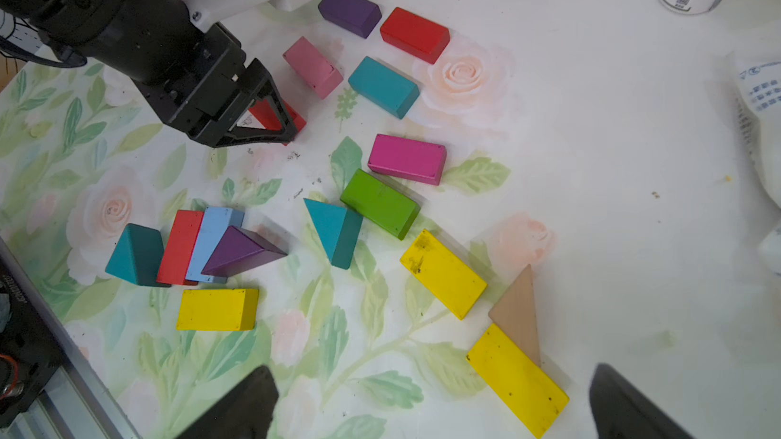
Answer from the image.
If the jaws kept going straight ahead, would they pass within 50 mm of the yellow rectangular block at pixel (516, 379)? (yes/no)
No
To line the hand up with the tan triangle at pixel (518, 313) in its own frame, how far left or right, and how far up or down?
2.1 in to the right, 2.4 in down
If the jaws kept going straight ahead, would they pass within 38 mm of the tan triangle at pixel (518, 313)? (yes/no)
No
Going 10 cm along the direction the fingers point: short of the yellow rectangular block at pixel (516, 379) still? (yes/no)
No
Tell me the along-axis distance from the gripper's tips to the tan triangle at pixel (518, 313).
3.3 in
